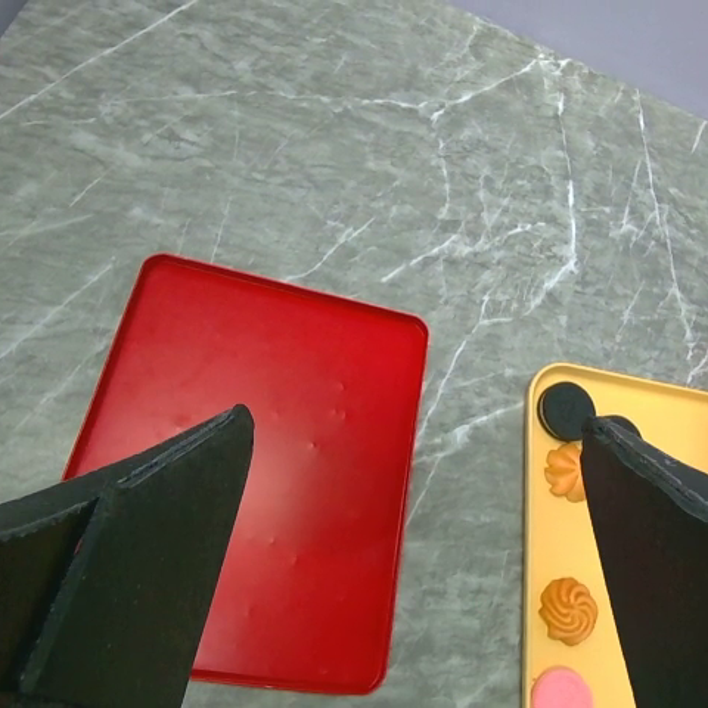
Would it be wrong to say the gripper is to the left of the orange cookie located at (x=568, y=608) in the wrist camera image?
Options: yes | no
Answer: no
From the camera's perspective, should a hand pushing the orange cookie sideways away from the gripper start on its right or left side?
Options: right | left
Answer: left
